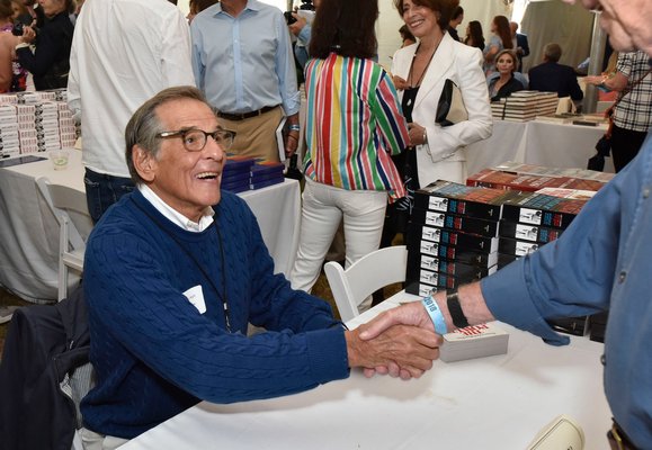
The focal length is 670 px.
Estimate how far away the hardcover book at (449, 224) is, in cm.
197.5
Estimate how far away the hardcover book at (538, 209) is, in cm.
186.9
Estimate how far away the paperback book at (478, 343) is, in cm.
163.5
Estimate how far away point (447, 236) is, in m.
1.984
